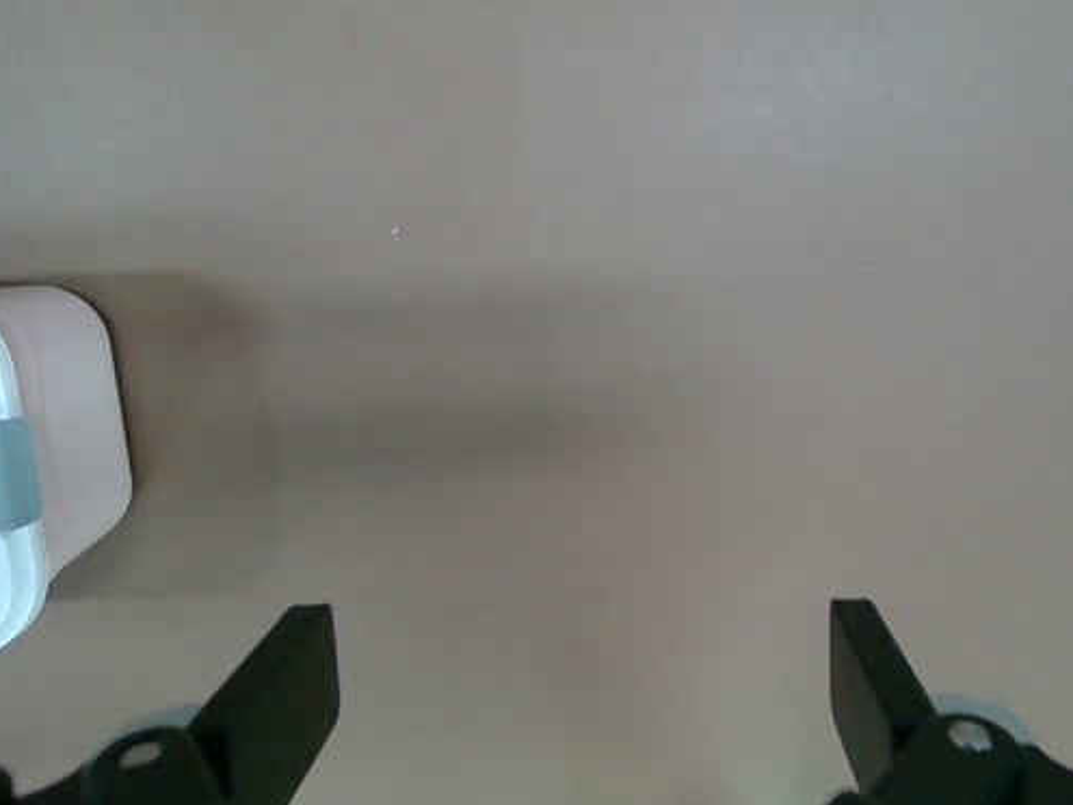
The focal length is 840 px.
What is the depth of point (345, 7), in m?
0.577
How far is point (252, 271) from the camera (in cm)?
61.2
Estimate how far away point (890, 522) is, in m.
0.626
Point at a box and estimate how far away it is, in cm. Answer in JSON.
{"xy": [29, 462], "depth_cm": 49.6}
